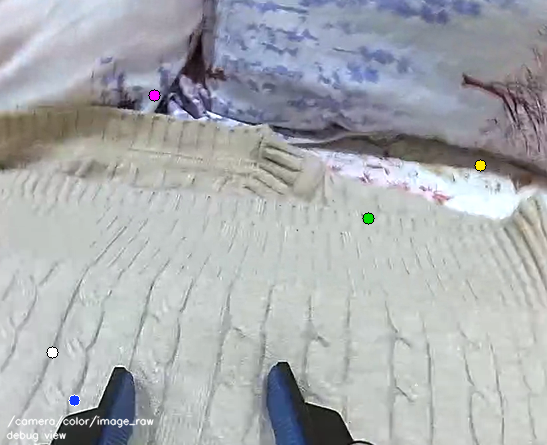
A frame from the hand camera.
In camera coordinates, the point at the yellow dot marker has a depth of 10 inches.
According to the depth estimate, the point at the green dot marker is 8 inches from the camera.
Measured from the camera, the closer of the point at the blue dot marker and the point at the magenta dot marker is the point at the blue dot marker.
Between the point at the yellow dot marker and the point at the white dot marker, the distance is 11 inches.
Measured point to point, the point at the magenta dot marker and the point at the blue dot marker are 7 inches apart.
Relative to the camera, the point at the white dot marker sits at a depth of 5 inches.
